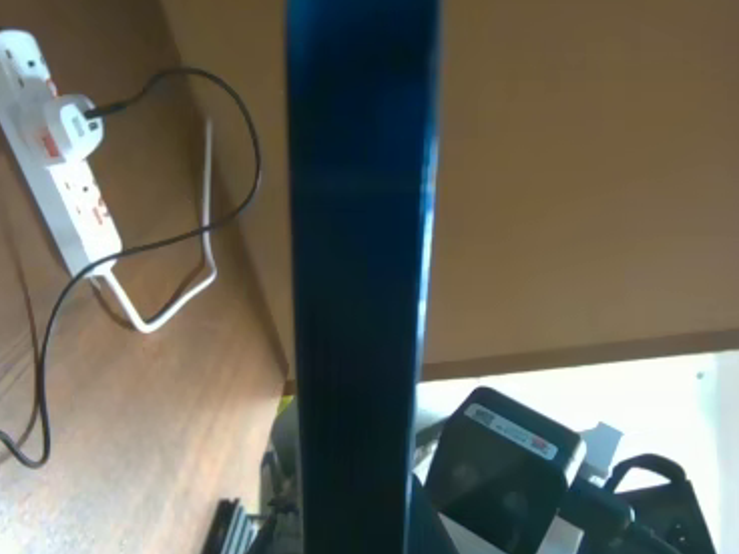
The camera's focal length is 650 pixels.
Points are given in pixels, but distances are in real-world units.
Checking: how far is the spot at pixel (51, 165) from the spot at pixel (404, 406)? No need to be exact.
About 0.54 metres, straight-line.
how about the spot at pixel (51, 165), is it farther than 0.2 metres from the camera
yes
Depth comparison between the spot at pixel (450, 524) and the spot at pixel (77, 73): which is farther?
Looks like the spot at pixel (77, 73).
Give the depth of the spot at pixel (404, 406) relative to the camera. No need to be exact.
Roughly 0.06 metres from the viewpoint.
